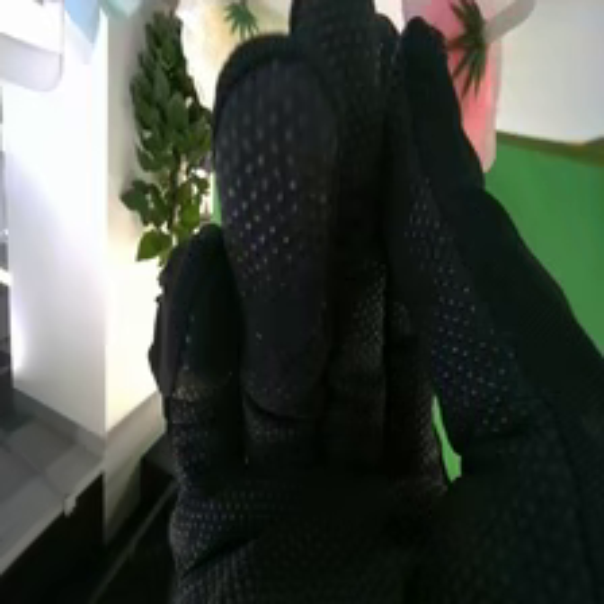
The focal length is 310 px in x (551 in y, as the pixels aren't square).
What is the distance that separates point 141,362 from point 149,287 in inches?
19.00

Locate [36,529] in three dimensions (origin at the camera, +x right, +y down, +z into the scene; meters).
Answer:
(-2.085, 1.004, 2.348)

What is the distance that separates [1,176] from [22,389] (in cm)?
115.0

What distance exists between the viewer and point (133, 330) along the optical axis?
306.9cm

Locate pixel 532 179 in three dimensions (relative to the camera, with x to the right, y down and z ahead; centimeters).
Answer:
(76.4, -22.8, 101.4)

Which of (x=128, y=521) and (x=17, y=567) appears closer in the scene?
(x=17, y=567)

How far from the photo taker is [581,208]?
98.7 centimetres

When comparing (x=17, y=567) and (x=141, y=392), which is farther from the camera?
(x=141, y=392)

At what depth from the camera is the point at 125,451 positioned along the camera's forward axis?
319.4 cm

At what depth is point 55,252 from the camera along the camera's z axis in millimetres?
2724

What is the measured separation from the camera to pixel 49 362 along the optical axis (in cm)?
288.7

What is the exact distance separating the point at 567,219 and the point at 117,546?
3.65 metres

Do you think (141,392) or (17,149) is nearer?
(17,149)

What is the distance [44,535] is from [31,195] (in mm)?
1641

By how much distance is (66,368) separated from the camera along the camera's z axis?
2.87 m

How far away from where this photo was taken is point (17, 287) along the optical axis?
2833 mm

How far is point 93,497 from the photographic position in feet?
9.22

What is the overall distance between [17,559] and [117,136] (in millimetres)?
1952

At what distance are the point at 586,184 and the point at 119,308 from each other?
328.8cm

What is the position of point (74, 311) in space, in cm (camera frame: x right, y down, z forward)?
(-212.2, 5.9, 277.5)

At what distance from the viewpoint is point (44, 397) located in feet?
9.66
